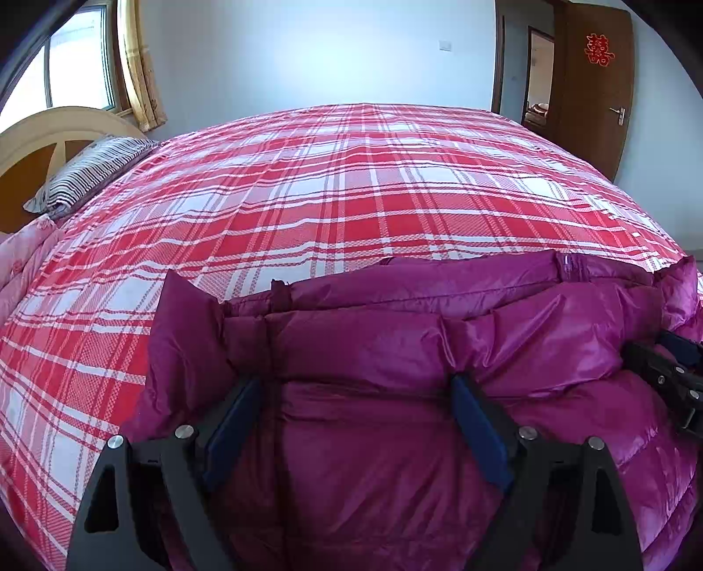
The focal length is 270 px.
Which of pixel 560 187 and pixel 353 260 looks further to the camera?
pixel 560 187

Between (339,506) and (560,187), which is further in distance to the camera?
(560,187)

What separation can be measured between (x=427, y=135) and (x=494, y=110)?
1.889m

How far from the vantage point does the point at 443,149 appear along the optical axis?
1.232ft

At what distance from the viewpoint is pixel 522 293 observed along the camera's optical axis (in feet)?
0.388

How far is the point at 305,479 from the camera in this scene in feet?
0.308

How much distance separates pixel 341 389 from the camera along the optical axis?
0.116 metres

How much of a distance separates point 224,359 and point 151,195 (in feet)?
1.377

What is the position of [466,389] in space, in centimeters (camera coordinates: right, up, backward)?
(4.4, -3.4, -9.3)

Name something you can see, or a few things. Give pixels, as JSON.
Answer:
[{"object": "pink quilt", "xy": [22, 259]}, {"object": "brown door", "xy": [593, 88]}, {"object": "striped pillow", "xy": [88, 171]}, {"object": "cream headboard", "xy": [48, 132]}]

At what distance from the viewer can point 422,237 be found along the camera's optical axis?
0.207 m

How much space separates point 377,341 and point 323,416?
0.136 ft

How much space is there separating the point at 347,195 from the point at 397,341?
0.658 feet

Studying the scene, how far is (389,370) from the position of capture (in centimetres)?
11.0

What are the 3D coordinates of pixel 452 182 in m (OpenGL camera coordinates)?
(0.117, 0.140, -0.280)

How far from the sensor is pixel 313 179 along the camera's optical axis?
0.301 m

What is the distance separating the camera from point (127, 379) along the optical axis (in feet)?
0.424

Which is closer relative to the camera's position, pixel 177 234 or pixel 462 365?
pixel 462 365
